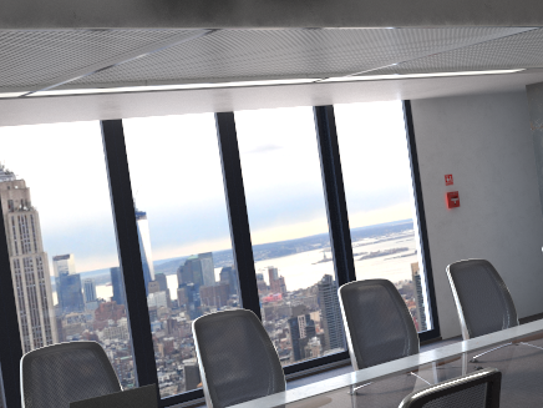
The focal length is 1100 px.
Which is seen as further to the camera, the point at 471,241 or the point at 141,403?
the point at 471,241

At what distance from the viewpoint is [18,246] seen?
9.05 meters

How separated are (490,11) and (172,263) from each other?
594 centimetres

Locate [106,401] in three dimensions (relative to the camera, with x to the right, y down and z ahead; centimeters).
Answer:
(-67, 80, 460)

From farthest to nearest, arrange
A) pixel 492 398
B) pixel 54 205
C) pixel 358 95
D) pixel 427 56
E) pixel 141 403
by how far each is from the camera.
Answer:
pixel 358 95, pixel 54 205, pixel 427 56, pixel 141 403, pixel 492 398

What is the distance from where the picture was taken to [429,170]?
1161 centimetres

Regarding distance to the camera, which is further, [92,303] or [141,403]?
[92,303]

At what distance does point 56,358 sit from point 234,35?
7.31 ft

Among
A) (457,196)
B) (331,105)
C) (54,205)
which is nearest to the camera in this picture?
(54,205)

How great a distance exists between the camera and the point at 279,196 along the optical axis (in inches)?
416

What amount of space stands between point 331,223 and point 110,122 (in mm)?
2517

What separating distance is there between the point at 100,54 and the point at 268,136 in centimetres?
660

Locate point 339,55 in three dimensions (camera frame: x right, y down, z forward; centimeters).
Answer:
(30, -65, 484)

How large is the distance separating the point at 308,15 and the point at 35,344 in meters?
5.93

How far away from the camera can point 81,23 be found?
3.28m

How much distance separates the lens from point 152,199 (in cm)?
977

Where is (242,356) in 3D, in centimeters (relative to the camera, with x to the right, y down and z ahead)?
(-15, 80, 587)

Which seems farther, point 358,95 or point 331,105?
point 331,105

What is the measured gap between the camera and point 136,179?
970 centimetres

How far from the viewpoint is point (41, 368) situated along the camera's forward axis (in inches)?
212

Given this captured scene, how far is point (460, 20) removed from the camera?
4.20 meters

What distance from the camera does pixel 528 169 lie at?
41.1 feet

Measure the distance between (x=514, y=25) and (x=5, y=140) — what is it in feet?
18.3
